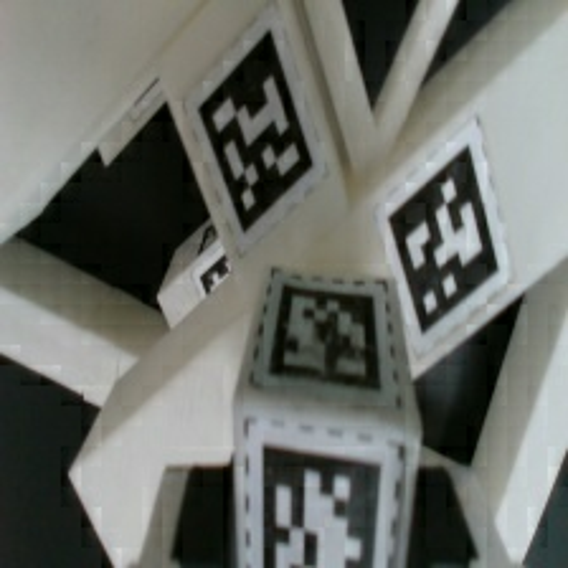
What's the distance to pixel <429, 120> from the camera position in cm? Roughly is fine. 10
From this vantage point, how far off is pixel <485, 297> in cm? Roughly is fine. 10
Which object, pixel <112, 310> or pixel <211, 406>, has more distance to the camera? pixel <112, 310>
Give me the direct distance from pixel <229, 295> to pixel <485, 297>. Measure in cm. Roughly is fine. 7
